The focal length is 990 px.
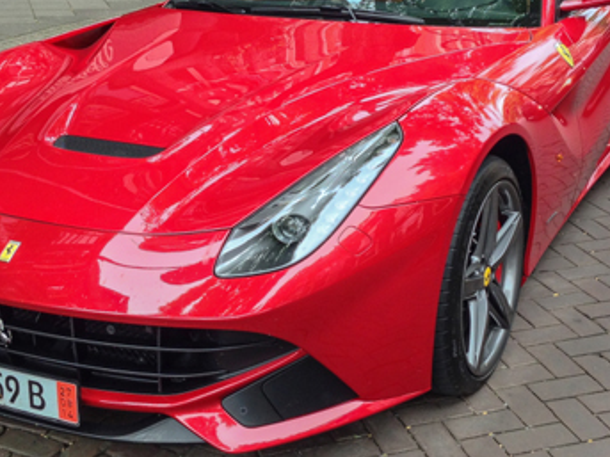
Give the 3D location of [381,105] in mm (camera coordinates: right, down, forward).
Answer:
(229, -367, 2944)

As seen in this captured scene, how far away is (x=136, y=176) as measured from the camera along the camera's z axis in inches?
106

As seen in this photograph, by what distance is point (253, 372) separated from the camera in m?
2.52

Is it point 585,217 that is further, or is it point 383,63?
point 585,217

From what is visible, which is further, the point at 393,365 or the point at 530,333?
the point at 530,333

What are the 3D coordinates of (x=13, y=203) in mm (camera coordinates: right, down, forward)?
(-788, -68, 2681)

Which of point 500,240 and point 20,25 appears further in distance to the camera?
point 20,25

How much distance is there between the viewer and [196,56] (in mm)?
3404

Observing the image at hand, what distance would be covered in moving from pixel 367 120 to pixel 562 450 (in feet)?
3.66

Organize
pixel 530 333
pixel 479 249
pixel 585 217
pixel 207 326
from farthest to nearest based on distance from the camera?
1. pixel 585 217
2. pixel 530 333
3. pixel 479 249
4. pixel 207 326

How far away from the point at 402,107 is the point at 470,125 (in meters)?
0.21

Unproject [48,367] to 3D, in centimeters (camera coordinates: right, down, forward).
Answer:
(-66, 36, 259)

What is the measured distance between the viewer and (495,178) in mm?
2986

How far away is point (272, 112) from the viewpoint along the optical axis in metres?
2.96

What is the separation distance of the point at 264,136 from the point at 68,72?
3.30ft

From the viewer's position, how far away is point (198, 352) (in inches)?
98.0

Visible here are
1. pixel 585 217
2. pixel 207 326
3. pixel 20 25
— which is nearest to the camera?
pixel 207 326

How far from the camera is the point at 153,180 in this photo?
2673 mm

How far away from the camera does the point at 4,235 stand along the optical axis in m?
2.59

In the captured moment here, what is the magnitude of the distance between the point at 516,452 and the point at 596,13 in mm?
2027

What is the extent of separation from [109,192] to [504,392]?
4.72 feet

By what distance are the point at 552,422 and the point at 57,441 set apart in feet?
4.86

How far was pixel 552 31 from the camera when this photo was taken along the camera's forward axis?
361 cm
